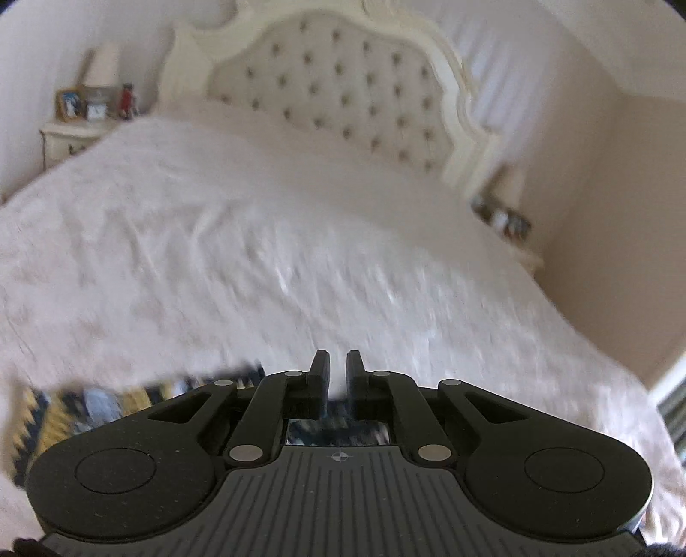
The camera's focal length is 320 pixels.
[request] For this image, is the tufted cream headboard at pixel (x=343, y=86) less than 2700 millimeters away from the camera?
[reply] yes
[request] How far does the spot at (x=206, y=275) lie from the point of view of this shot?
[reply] approx. 481 millimeters
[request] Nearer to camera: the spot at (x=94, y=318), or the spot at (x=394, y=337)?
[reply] the spot at (x=94, y=318)
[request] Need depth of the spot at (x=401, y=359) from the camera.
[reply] approx. 497 millimeters
